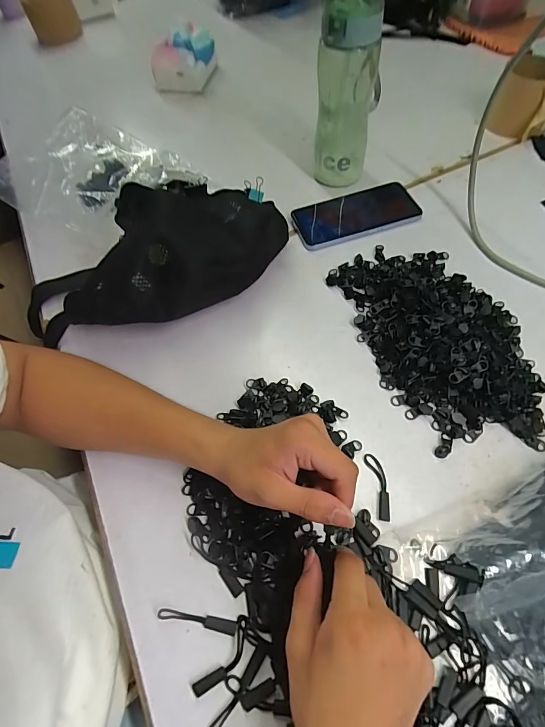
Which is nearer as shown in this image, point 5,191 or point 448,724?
point 448,724

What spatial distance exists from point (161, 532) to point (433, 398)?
0.912 ft

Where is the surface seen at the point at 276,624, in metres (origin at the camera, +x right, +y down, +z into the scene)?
(0.003, 0.194, 0.283)

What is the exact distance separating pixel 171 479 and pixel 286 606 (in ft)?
0.468

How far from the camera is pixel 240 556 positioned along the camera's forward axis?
1.007 feet

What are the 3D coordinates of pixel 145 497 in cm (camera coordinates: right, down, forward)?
(-11.4, 12.1, 34.2)

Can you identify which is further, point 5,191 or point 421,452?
point 5,191

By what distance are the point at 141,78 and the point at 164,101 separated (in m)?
0.125

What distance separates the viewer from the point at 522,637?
276 mm

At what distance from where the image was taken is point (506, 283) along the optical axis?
44.5 centimetres

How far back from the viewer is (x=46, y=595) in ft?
1.001

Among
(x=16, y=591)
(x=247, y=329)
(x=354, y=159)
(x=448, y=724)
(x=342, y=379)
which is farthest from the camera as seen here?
(x=354, y=159)

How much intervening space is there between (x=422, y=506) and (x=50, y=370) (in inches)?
13.42

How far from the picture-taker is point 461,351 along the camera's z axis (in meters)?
0.372

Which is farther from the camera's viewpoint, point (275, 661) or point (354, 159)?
point (354, 159)

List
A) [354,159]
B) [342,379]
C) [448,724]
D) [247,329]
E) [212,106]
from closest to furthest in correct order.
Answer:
[448,724] < [342,379] < [247,329] < [354,159] < [212,106]

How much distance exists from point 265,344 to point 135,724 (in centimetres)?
35.8

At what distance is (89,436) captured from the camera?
0.326 m

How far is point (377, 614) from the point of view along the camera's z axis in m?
0.221

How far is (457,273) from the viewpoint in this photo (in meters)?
0.445

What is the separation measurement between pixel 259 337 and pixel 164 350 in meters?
0.105

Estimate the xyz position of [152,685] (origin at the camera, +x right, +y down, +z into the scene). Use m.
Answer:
(-0.086, 0.231, 0.272)

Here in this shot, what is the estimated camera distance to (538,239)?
472 millimetres
